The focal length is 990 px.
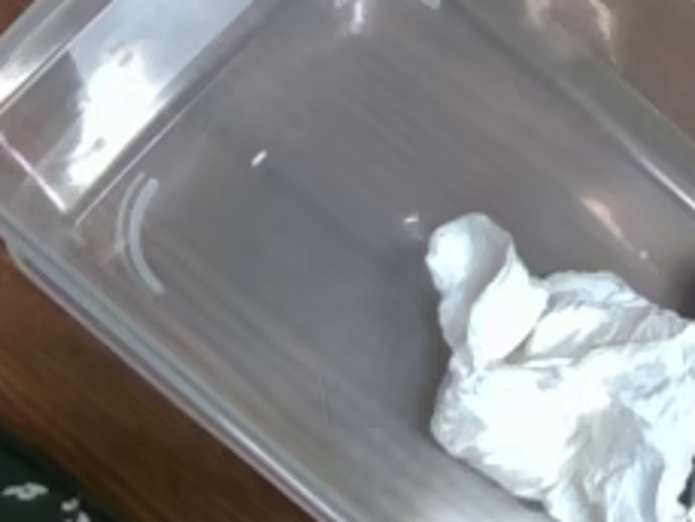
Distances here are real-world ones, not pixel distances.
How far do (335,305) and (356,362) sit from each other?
0.021m

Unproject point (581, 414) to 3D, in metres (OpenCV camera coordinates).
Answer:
(0.075, 0.049, 0.306)

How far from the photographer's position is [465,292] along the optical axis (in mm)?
304

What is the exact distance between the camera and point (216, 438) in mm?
336

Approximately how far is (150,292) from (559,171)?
150 millimetres

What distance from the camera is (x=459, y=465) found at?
0.336 meters

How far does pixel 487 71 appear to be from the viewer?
366mm

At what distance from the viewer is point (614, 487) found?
0.299 metres

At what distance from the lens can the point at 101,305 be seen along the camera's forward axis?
0.875 feet

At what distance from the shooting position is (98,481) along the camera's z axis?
1.082 feet

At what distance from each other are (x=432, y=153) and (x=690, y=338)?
0.114 m

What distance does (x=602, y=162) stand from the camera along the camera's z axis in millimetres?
362

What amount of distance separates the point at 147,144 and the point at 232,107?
3.1cm

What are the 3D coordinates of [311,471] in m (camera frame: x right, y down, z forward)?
(-0.011, 0.070, 0.332)

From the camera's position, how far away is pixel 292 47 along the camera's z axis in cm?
35.8

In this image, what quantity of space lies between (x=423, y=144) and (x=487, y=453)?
0.116 meters

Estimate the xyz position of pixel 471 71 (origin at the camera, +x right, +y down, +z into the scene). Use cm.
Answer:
(4.7, -7.0, 36.5)

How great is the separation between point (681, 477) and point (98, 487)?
186mm
